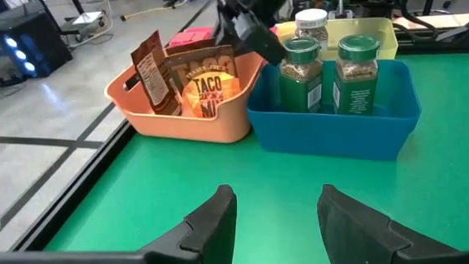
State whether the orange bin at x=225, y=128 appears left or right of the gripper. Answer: left
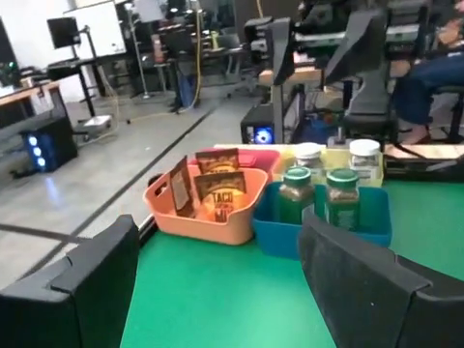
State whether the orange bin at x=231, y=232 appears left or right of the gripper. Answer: right
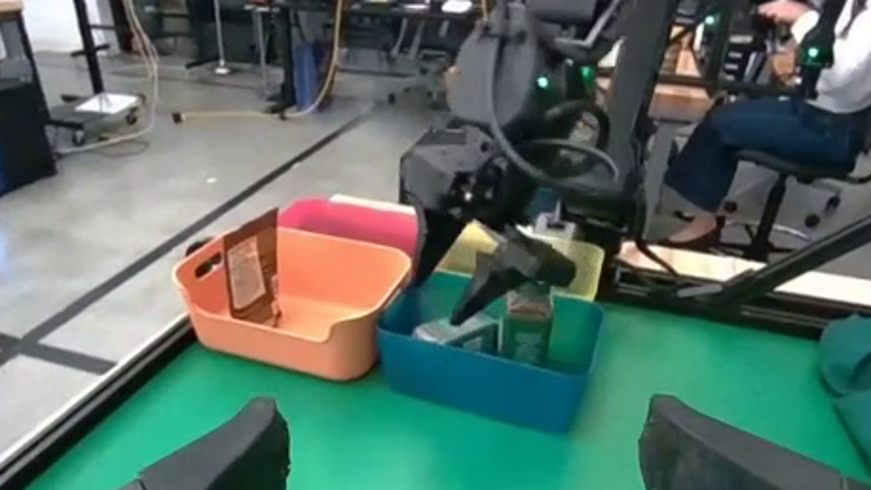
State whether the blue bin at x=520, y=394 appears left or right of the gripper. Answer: right
